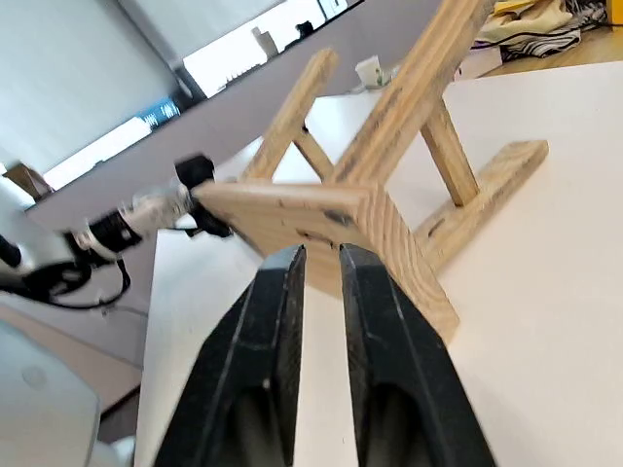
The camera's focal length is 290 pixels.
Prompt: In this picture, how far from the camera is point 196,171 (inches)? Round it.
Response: Approx. 16 inches

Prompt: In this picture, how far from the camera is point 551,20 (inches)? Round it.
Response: Approx. 20 inches

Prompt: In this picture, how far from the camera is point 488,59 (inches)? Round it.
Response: Approx. 22 inches

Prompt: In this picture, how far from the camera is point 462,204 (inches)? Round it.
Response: Approx. 11 inches

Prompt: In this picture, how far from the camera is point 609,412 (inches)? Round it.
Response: Approx. 6 inches

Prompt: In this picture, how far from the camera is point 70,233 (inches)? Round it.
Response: Approx. 16 inches

